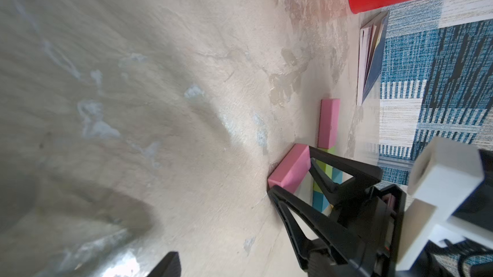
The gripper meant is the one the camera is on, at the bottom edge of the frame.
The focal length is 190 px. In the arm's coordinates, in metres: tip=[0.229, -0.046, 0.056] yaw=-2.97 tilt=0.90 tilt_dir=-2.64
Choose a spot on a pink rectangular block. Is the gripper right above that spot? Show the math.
Pink rectangular block: pixel (291, 171)
Going straight down, the gripper lands at: (196, 229)
Error right in the picture ≈ 0.095 m
Error up in the picture ≈ 0.017 m
Picture right, in the arm's axes = (cos(yaw), sin(yaw)) = (cos(-2.97), sin(-2.97)) = (-0.985, -0.171)
Picture up, in the arm's axes = (-sin(yaw), cos(yaw)) = (0.171, -0.985)
Move = error right · picture right + error up · picture up = 0.095 · (-0.985, -0.171) + 0.017 · (0.171, -0.985) = (-0.091, -0.033) m
New position = tip + move = (0.229, -0.046) + (-0.091, -0.033) = (0.138, -0.079) m
Length of the move = √((-0.091)² + (-0.033)²) = 0.097 m
Lined up (within 0.02 m)? 0.097 ≥ 0.02, so no
